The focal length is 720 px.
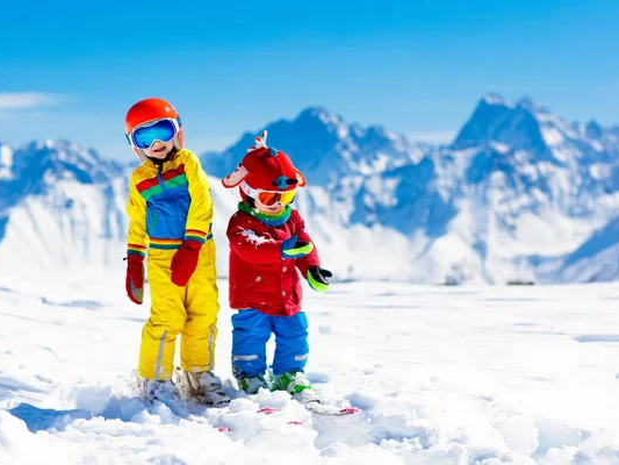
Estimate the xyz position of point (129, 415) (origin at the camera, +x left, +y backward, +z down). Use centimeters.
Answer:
(115, -456, 116)

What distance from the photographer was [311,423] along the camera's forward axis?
14.9 feet

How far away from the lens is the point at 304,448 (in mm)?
4144

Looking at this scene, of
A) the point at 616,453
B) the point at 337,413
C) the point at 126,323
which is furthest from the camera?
the point at 126,323

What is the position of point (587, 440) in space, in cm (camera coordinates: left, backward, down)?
(-158, -410, 118)

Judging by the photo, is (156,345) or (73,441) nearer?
(73,441)

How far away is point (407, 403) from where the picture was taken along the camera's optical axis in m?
4.70

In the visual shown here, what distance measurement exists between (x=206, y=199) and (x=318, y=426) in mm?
1693

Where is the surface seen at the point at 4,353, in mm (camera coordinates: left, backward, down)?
(2575, -6028, 1023)

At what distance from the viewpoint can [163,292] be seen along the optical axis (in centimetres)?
491

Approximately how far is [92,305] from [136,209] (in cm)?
559

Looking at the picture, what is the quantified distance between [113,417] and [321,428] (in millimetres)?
1333

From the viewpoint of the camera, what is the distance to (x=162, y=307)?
4.92 metres

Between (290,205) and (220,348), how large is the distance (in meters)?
2.66

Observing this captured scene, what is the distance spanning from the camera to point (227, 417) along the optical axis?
14.7 ft

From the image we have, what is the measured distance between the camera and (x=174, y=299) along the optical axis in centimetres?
493

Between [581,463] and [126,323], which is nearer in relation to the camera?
[581,463]

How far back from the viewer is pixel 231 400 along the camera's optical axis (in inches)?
195

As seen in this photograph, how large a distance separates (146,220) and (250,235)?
2.42 feet

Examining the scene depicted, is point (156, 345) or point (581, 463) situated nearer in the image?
point (581, 463)

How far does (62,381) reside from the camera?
17.6 ft

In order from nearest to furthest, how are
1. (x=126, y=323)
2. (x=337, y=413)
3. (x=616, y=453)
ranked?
1. (x=616, y=453)
2. (x=337, y=413)
3. (x=126, y=323)

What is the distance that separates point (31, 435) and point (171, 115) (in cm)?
230
